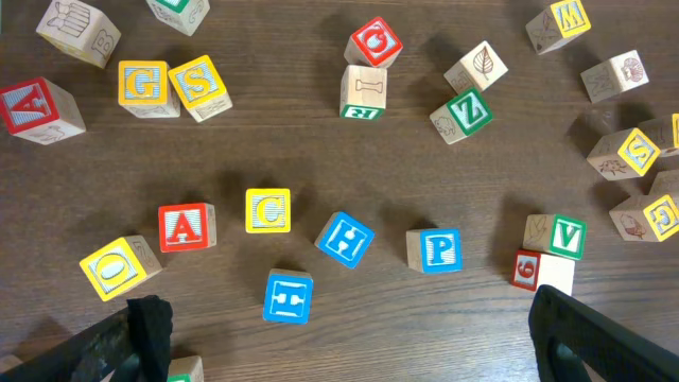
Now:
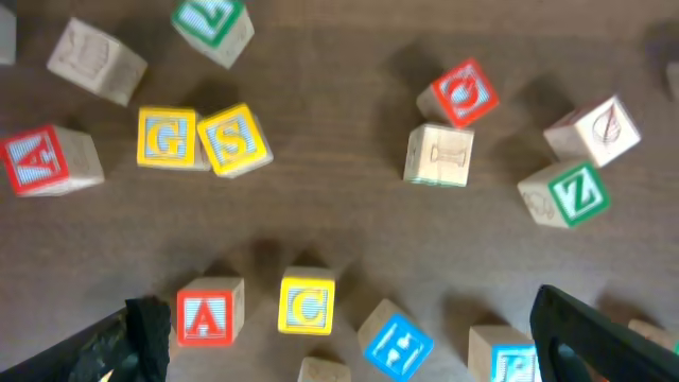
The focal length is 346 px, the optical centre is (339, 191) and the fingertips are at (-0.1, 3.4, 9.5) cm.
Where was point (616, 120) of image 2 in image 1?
[489, 56]
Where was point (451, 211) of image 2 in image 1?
[380, 139]
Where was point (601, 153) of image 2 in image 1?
[482, 80]
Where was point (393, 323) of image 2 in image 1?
[340, 219]
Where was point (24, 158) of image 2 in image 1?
[18, 105]
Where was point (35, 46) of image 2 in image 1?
[20, 21]
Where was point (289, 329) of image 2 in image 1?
[254, 230]
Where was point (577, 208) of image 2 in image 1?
[470, 121]
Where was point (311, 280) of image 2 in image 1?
[270, 189]
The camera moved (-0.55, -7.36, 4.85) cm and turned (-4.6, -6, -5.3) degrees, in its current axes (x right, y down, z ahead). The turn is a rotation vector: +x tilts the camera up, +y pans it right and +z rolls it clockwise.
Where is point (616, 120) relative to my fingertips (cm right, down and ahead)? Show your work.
Same point in image 1: (489, 56)
Lens distortion: small
Without the rotation = (489, 56) rotated by (4.6, 6, 5.3) degrees = (555, 32)
Disparity in y = 32 − 120 = -88 px
Pixels from centre = 32 − 191 = -159 px
Depth = (focal length × move down − pixels from centre × move ahead) ÷ disparity = (346 × (-7.36) − (-159) × 4.85) ÷ (-88) = (-2546.56 − (-771.15)) ÷ (-88) = -1775.41 ÷ (-88) = 20.2 cm
Right of the camera ≈ 16.4 cm
Down from the camera ≈ -4.2 cm
Offset = (right, down, depth) − fingertips = (16.4, -4.2, 20.2) − (-0.1, 3.4, 9.5) = (16.5, -7.6, 10.7) cm
Between the fingers? no
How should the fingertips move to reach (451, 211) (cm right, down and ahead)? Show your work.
Same point in image 1: (380, 139)
Lens distortion: small
Without the rotation = (380, 139) rotated by (4.6, 6, 5.3) degrees = (424, 115)
Disparity in y = 115 − 211 = -96 px
Pixels from centre = 115 − 191 = -76 px
Depth = (focal length × move down − pixels from centre × move ahead) ÷ disparity = (346 × (-7.36) − (-76) × 4.85) ÷ (-96) = (-2546.56 − (-368.6)) ÷ (-96) = -2177.96 ÷ (-96) = 22.7 cm
Right of the camera = (x − centre x) × depth ÷ focal length = (451 − 339) × 22.7 ÷ 346 = 7.3 cm
Down from the camera = (y − centre y) × depth ÷ focal length = (211 − 191) × 22.7 ÷ 346 = 1.3 cm
Offset = (right, down, depth) − fingertips = (7.3, 1.3, 22.7) − (-0.1, 3.4, 9.5) = (7.4, -2.1, 13.2) cm
Between the fingers? no
